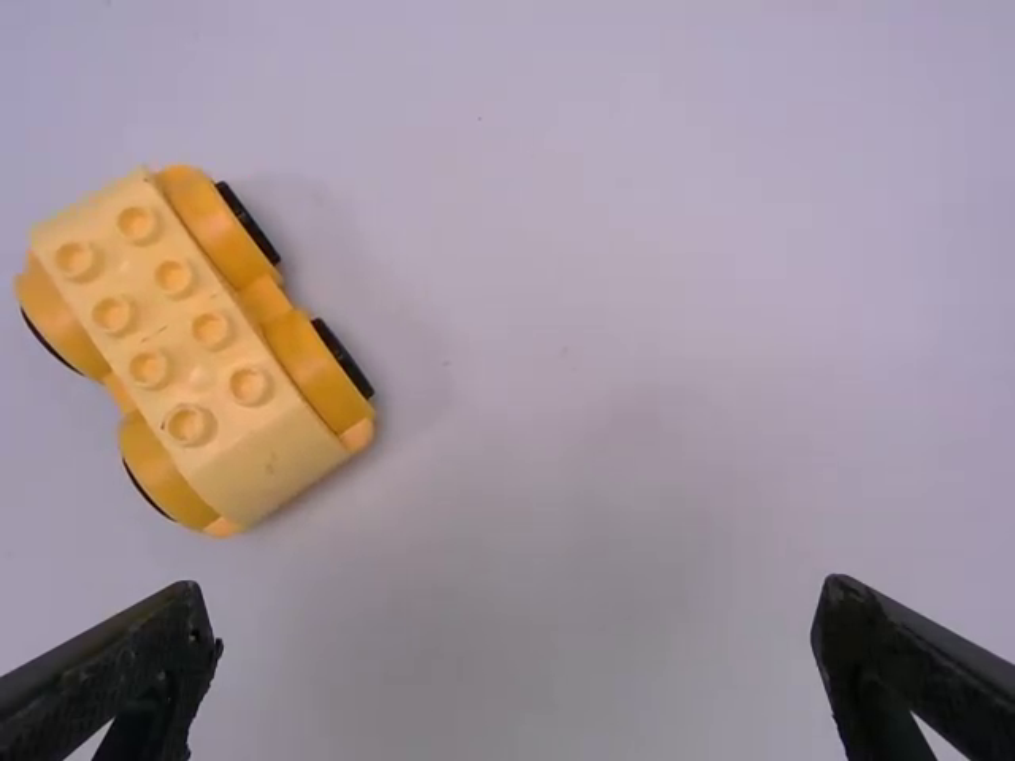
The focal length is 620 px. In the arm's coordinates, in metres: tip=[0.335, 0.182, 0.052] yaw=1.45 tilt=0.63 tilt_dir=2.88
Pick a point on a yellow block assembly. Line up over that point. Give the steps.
Yellow block assembly: pixel (149, 284)
Where the gripper would land: (483, 559)
Error right in the picture ≈ -0.081 m
Error up in the picture ≈ 0.068 m
Picture right, in the arm's axes = (cos(yaw), sin(yaw)) = (cos(1.45), sin(1.45)) = (0.121, 0.993)
Picture up, in the arm's axes = (-sin(yaw), cos(yaw)) = (-0.993, 0.121)
Move = error right × picture right + error up × picture up = -0.081 × (0.121, 0.993) + 0.068 × (-0.993, 0.121) = (-0.077, -0.072) m
Goal = tip + move = (0.335, 0.182) + (-0.077, -0.072) = (0.258, 0.110) m
Distance to move = √((-0.077)² + (-0.072)²) = 0.105 m
Lined up before the move (within 0.02 m)? 0.105 ≥ 0.02, so no
